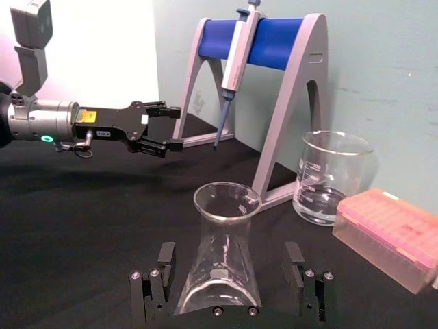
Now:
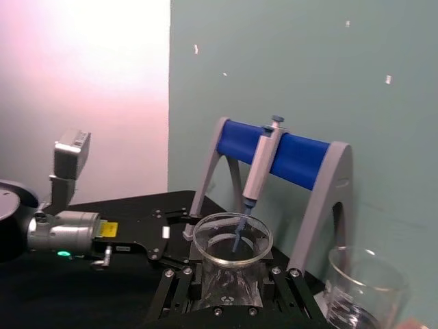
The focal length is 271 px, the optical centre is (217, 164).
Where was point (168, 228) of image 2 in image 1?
[146, 116]
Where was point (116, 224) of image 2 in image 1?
[95, 112]
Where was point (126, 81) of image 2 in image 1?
out of view
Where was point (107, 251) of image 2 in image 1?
[88, 135]
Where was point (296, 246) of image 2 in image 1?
[270, 126]
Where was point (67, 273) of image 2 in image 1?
[59, 174]
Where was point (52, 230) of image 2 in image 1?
[31, 114]
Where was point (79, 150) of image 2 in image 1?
[36, 12]
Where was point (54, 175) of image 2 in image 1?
[18, 44]
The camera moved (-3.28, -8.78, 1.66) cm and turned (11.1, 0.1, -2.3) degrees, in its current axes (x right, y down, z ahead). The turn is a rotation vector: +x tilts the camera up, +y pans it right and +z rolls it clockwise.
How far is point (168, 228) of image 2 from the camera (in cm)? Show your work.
Match in image 1: (146, 116)
Lens distortion: small
Without the rotation = (146, 116) rotated by (-11.1, -0.1, 2.3) degrees = (148, 166)
Shift in y = 166 − 228 = -62 px
Pixels from centre = 166 − 164 = 2 px
Depth = (focal length × move down − pixels from centre × move ahead) ÷ shift = (271 × (-8.78) − 2 × 1.66) ÷ (-62) = (-2379.38 − 3.32) ÷ (-62) = -2382.7 ÷ (-62) = 38.4 cm
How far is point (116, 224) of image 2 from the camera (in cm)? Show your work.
Match in image 1: (95, 112)
Lens distortion: small
Without the rotation = (95, 112) rotated by (-11.1, -0.1, 2.3) degrees = (98, 160)
Shift in y = 160 − 224 = -64 px
Pixels from centre = 160 − 164 = -4 px
Depth = (focal length × move down − pixels from centre × move ahead) ÷ shift = (271 × (-8.78) − (-4) × 1.66) ÷ (-64) = (-2379.38 − (-6.64)) ÷ (-64) = -2372.74 ÷ (-64) = 37.1 cm
